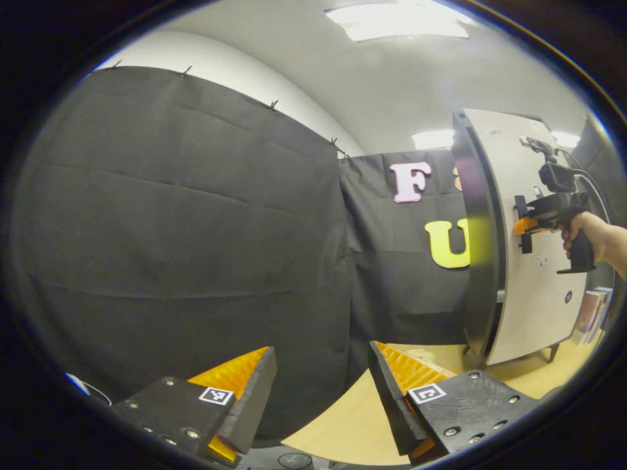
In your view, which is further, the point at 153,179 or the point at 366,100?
the point at 366,100

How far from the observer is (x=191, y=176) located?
66.2 cm

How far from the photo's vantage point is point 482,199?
45.1cm

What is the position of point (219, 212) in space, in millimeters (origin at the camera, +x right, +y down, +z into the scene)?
(-363, -100, 747)

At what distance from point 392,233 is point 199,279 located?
111.9 centimetres

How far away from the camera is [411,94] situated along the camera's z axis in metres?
1.93

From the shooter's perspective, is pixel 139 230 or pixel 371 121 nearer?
pixel 139 230

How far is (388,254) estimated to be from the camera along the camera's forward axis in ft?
3.92

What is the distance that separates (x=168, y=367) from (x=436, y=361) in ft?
3.34

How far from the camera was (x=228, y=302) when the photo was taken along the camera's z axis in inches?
27.62

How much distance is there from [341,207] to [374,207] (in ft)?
0.77

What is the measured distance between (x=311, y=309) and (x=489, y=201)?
0.95 meters

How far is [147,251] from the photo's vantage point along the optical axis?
0.51 m

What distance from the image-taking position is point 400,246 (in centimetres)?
122.0

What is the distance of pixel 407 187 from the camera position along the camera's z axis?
1.35m

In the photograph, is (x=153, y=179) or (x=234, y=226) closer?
(x=153, y=179)

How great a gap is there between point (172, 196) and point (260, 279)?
51.2 cm

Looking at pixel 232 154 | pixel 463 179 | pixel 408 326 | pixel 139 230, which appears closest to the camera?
pixel 139 230

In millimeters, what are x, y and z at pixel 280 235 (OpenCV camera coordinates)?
(-155, 5, 972)

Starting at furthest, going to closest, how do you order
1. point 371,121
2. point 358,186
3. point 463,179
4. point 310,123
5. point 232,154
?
1. point 371,121
2. point 310,123
3. point 358,186
4. point 232,154
5. point 463,179

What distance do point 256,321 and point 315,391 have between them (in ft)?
2.14

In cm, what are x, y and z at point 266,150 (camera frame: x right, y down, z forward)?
(-24.6, -49.8, 98.3)

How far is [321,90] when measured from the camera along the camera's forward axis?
2110 mm
